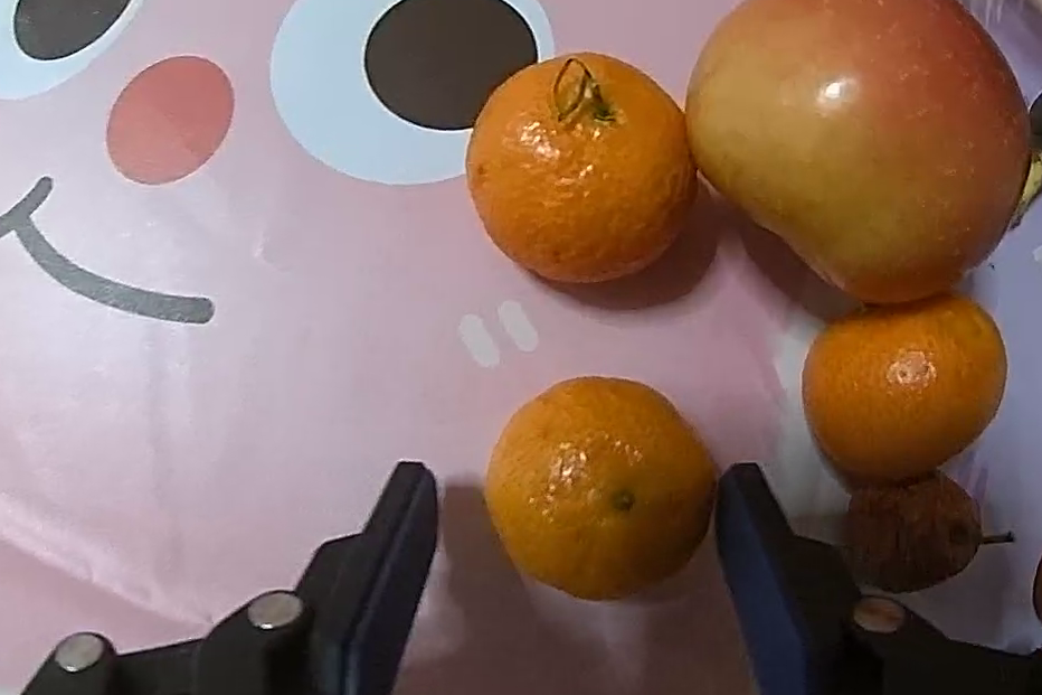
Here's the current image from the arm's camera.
is the orange seen at [599, 480] thinner than 8.3 centimeters across
Options: Yes | No
Yes
I'd like the distance from the camera to the smooth red apple.
Options: 24.4 centimeters | 15.3 centimeters | 9.6 centimeters | 6.0 centimeters
9.6 centimeters
Report the depth value at the orange seen at [599, 480].
Options: 16.1 centimeters | 24.3 centimeters | 10.7 centimeters
10.7 centimeters
